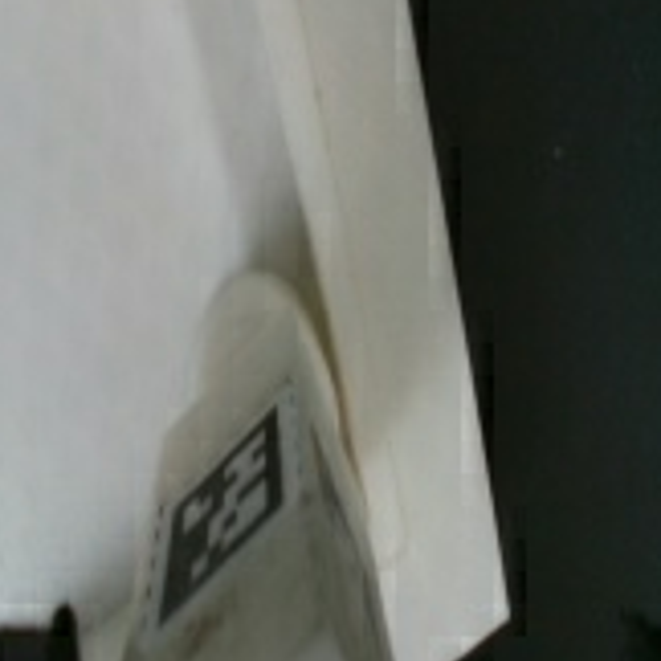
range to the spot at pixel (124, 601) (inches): 6.6
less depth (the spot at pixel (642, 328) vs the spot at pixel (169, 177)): spot at pixel (169, 177)
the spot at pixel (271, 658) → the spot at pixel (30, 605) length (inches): 4.6
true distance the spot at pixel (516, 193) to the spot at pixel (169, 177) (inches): 3.5
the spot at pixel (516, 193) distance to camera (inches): 6.8
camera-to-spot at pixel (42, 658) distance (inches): 2.9
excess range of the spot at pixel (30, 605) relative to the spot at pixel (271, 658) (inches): 3.6
